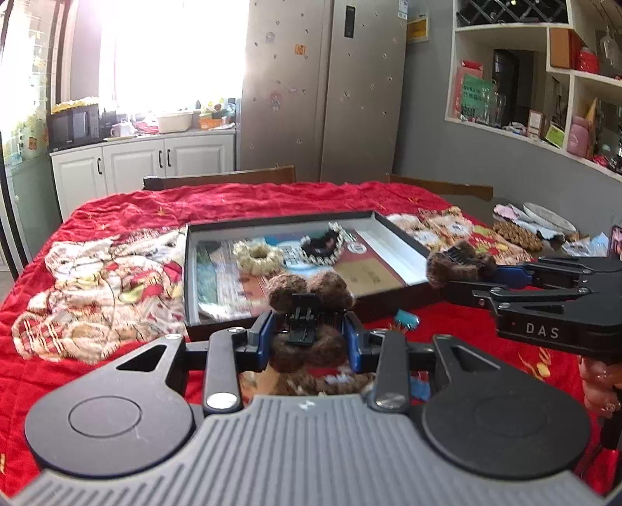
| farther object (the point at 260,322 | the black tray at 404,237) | The black tray at 404,237 |
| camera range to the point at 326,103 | 1.399 meters |
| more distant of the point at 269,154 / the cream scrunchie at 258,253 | The point at 269,154 |
